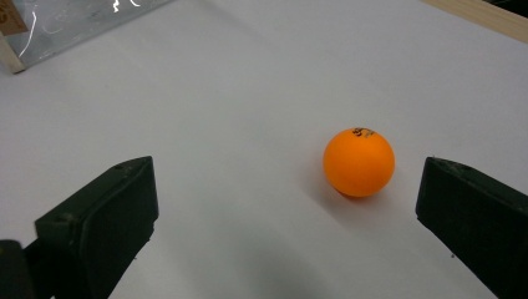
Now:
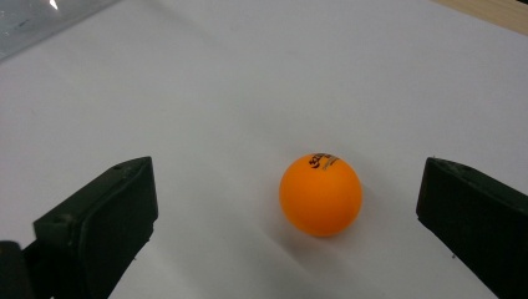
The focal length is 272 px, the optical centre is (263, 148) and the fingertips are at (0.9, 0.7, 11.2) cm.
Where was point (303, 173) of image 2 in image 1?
[347, 140]
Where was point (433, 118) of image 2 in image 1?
[451, 111]
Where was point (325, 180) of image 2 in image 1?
[366, 146]
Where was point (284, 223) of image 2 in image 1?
[323, 185]
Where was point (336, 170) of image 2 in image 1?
[375, 140]
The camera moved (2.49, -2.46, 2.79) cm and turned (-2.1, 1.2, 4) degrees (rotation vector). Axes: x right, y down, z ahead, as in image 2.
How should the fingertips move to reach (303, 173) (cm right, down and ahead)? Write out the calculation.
In image 1: (347, 140)
Lens distortion: small
With the camera's turn undone = (347, 140) rotated by (2.1, -1.2, -4) degrees = (340, 124)
Shift in y = 124 - 173 = -49 px
Pixels from centre = 124 - 148 = -24 px
Depth = (focal length * move down - pixels from centre * move ahead) / shift = (272 * (-2.46) - (-24) * 2.79) / (-49) = (-669.12 - (-66.96)) / (-49) = -602.16 / (-49) = 12.3 cm
Right of the camera = (x - centre x) * depth / focal length = (303 - 263) * 12.3 / 272 = 1.8 cm
Down from the camera = (y - centre y) * depth / focal length = (173 - 148) * 12.3 / 272 = 1.1 cm
From the fingertips = (right, down, depth) - fingertips = (1.8, 1.1, 12.3) - (0.9, 0.7, 11.2) = (0.9, 0.4, 1.1) cm
Would the fingertips close on that exact spot? maybe
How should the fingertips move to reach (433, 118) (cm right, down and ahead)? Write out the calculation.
In image 1: (451, 111)
Lens distortion: small
With the camera's turn undone = (451, 111) rotated by (2.1, -1.2, -4) degrees = (441, 89)
Shift in y = 89 - 118 = -29 px
Pixels from centre = 89 - 148 = -59 px
Depth = (focal length * move down - pixels from centre * move ahead) / shift = (272 * (-2.46) - (-59) * 2.79) / (-29) = (-669.12 - (-164.61)) / (-29) = -504.51 / (-29) = 17.4 cm
Right of the camera = (x - centre x) * depth / focal length = (433 - 263) * 17.4 / 272 = 10.9 cm
Down from the camera = (y - centre y) * depth / focal length = (118 - 148) * 17.4 / 272 = -1.9 cm
From the fingertips = (right, down, depth) - fingertips = (10.9, -1.9, 17.4) - (0.9, 0.7, 11.2) = (10.0, -2.6, 6.2) cm
Would the fingertips close on that exact spot? no
